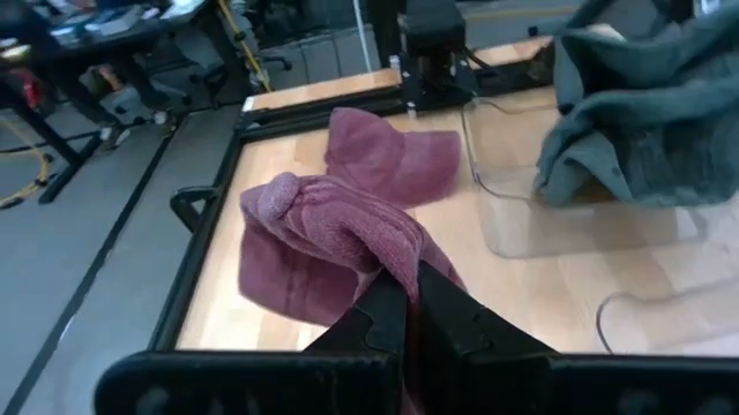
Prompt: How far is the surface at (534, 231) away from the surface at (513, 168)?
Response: My estimate is 11.0cm.

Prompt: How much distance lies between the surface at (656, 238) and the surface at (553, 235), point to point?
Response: That's roughly 10.1cm.

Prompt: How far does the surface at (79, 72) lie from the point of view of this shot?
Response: It's about 227.4cm away.

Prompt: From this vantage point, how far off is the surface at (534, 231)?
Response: 42.8cm, roughly.

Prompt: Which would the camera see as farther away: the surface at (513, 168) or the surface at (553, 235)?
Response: The more distant is the surface at (513, 168).

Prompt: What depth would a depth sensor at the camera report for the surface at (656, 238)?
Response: About 39.1cm from the camera.

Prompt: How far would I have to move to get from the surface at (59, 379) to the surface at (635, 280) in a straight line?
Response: 186.9cm

